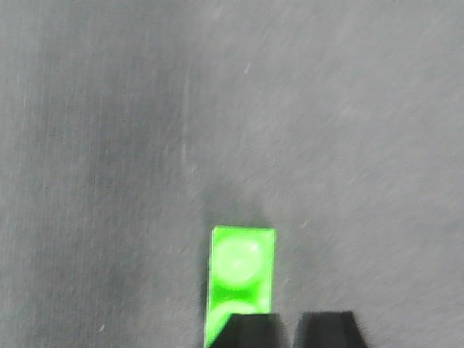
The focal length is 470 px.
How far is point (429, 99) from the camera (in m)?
0.279
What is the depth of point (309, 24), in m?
0.281
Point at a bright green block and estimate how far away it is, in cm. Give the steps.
Pixel: (241, 249)
Endpoints: (208, 286), (271, 290)
Size in pixels = sqrt((271 - 208)**2 + (290 - 286)**2) = 63 px
True size ~ 3.0 cm
Distance from the camera = focal length * true size / size in pixels = 470 * 3.0 / 63 = 22.4 cm
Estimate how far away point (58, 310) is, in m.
0.270
